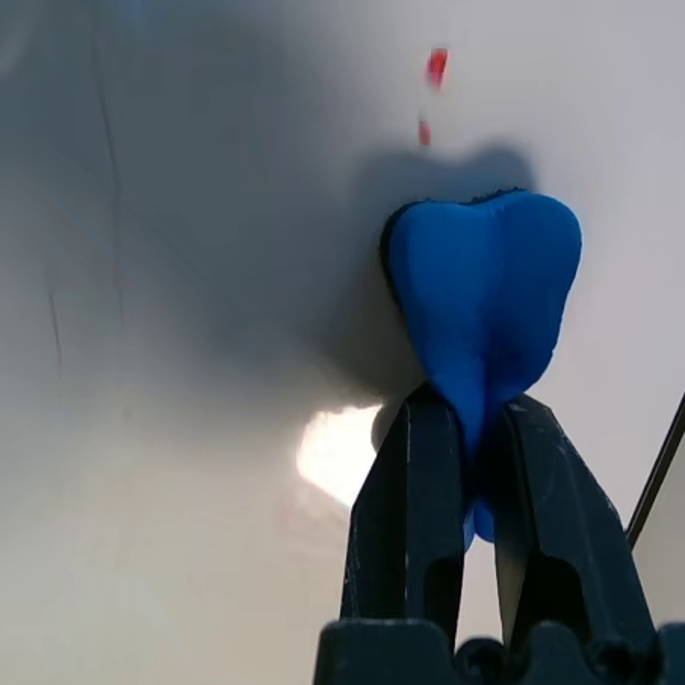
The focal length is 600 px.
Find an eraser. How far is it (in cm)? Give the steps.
Pixel: (483, 294)
Endpoints: (412, 344), (572, 283)
Size in pixels = √((572 − 412)² + (344 − 283)²) = 171 px
True size ≈ 3.2 cm
Distance from the camera = focal length × true size / size in pixels = 600 × 3.2 / 171 = 11.2 cm
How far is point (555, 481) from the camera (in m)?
0.09
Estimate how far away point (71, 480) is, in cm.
11.7
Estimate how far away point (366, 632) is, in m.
0.06
